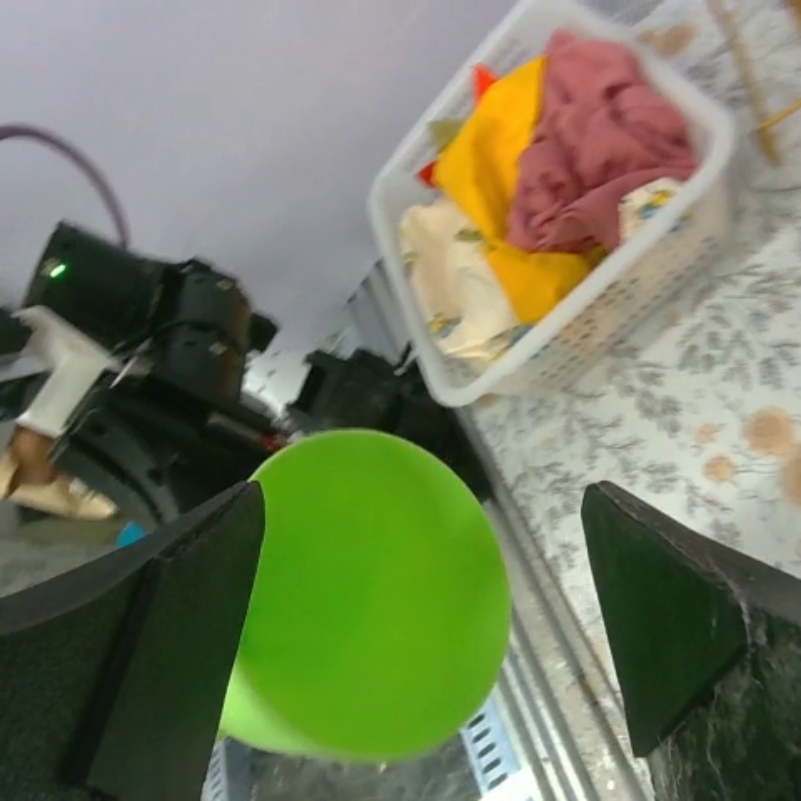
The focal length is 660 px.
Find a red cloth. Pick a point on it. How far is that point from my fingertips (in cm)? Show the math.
Where the fingertips would meet: at (423, 489), depth ≈ 14.9 cm
Red cloth: at (608, 137), depth ≈ 44.1 cm
Ahead = object depth - fingertip depth = 44.1 - 14.9 = 29.2 cm
Right of the fingertips ≈ 12.4 cm
Down from the fingertips ≈ -20.2 cm
Straight-line distance = √(ahead² + right² + down²) = √(29.2² + 12.4² + (-20.2)²) = 37.6 cm
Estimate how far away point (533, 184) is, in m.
0.47
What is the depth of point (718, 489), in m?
0.42
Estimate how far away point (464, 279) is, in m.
0.47
